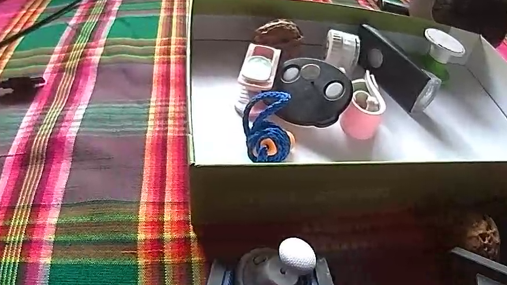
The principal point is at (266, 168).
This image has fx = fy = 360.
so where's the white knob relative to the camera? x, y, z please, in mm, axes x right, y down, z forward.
(8, 24, 103)

